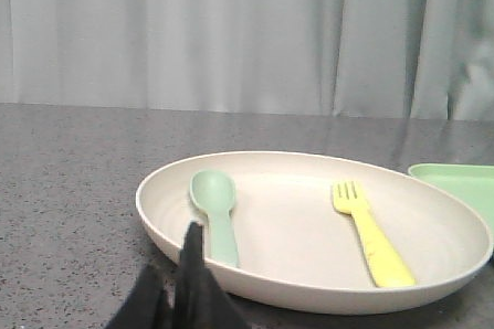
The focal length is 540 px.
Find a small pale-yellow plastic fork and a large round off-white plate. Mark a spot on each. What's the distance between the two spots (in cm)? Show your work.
Small pale-yellow plastic fork: at (371, 232), depth ≈ 35.9 cm
Large round off-white plate: at (160, 215), depth ≈ 37.5 cm
Difference across the image ≈ 14.0 cm
Depth difference = 37.5 - 35.9 = 1.6 cm
Total distance = √(difference across the image² + depth difference²) = √(14.0² + 1.6²) = 14.1 cm
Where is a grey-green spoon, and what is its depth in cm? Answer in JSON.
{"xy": [214, 211], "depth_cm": 38.3}
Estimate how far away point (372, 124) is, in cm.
71.5
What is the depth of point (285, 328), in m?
0.279
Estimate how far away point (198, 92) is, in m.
0.747
